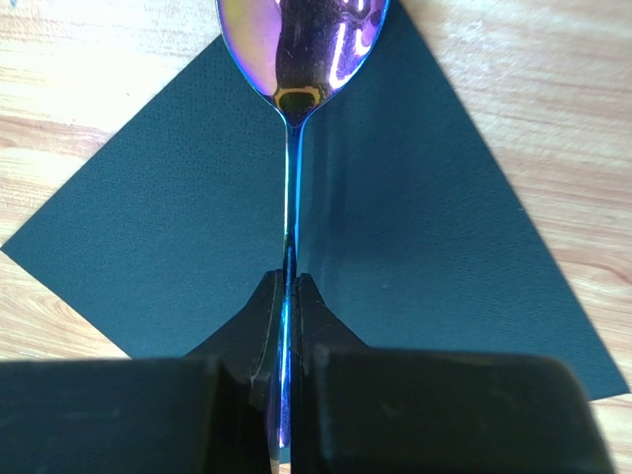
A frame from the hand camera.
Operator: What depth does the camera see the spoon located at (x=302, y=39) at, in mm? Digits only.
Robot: 104
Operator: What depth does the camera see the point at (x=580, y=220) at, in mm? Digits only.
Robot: 141
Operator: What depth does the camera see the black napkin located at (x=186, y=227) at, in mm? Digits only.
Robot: 167
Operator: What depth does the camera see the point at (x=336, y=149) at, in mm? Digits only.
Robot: 139
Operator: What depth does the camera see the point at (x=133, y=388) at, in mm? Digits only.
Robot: 32
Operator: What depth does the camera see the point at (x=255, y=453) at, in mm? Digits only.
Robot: 62
